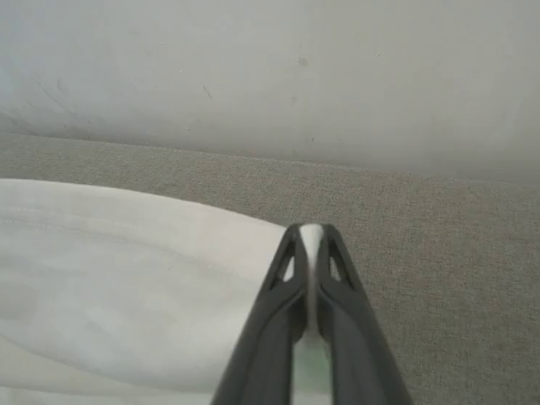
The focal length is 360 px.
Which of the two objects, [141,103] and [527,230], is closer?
[527,230]

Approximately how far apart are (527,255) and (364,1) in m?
0.234

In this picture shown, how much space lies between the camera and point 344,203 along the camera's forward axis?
303 mm

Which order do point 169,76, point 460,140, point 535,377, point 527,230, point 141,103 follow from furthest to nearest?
point 141,103
point 169,76
point 460,140
point 527,230
point 535,377

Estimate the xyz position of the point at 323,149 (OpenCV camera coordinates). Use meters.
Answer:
(0.067, -0.066, 0.444)

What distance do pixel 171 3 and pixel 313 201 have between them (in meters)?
0.225

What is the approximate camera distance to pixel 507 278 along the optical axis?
23.8 centimetres

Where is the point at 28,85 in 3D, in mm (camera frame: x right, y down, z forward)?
(-333, -162, 518)

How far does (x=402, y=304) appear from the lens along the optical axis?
239mm

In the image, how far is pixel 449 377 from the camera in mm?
207

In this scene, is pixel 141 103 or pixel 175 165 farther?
pixel 141 103

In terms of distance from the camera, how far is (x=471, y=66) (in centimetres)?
29.1

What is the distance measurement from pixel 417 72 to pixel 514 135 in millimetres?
126

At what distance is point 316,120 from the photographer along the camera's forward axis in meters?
0.404

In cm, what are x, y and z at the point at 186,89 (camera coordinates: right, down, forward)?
(-9.7, -13.3, 42.7)

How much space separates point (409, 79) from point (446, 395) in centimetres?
26.1

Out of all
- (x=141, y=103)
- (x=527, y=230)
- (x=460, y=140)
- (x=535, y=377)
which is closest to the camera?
(x=535, y=377)

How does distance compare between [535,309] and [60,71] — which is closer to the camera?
[535,309]

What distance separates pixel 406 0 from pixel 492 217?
18.6cm

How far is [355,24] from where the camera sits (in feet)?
0.961

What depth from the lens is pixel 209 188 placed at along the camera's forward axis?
13.53 inches

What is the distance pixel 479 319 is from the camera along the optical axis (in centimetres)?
22.4

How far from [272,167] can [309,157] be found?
125 millimetres
